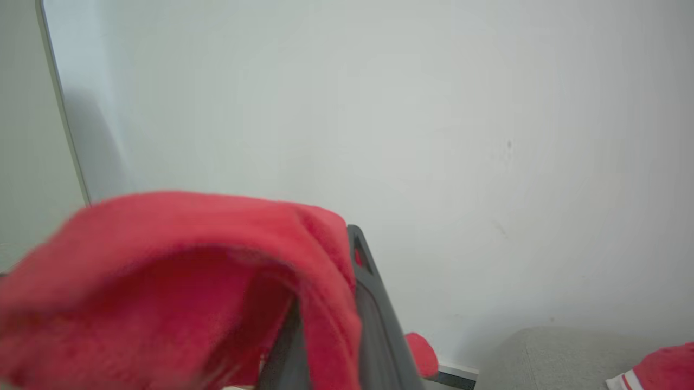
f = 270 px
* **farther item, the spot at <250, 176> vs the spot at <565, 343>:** The spot at <250, 176>
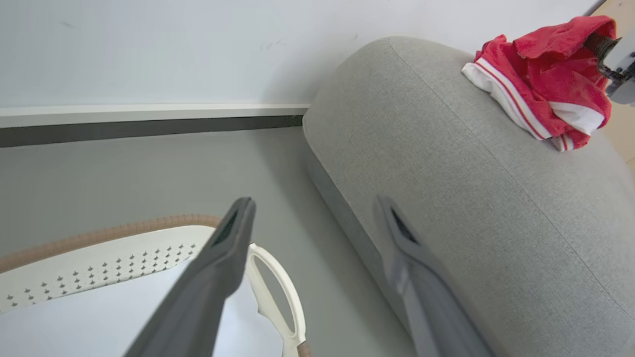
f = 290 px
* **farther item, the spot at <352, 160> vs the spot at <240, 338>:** The spot at <352, 160>
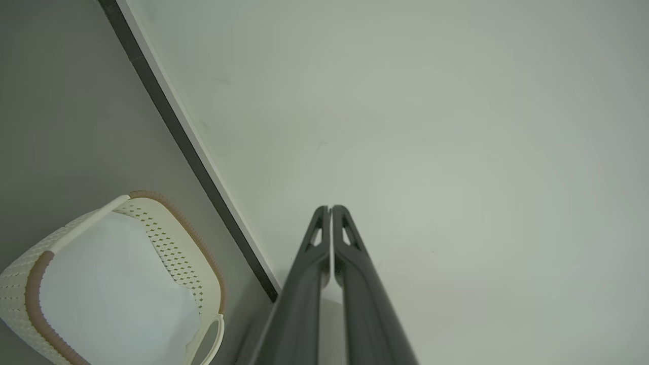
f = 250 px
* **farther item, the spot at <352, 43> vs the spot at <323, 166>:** The spot at <323, 166>
